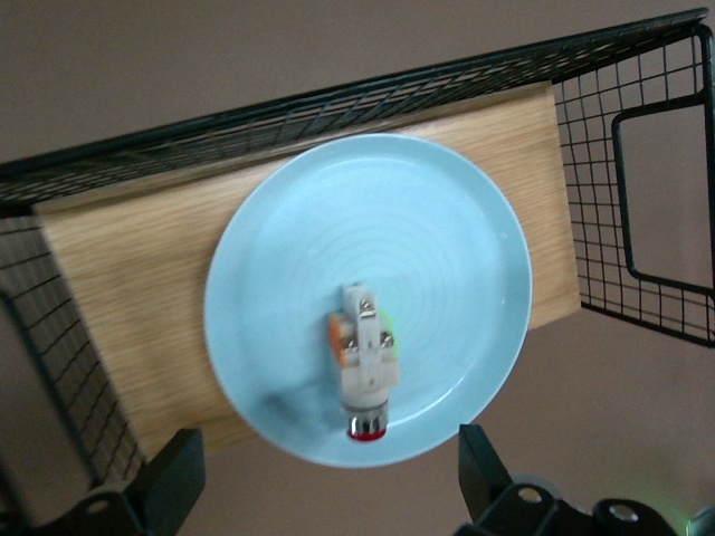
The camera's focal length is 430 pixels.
### Tell me the along-axis distance from the gripper's tips to the light-blue plate seen at x=369, y=257.
0.092m.

### Right or left: which way to slide the gripper toward the wooden board seen at x=123, y=289?
From what I can see, left.

### hmm, the light-blue plate seen at x=369, y=257... left of my hand or right?
Right, I think.

### Tell me whether the red button seen at x=364, y=363 is left or right of the end effector.
That's right.

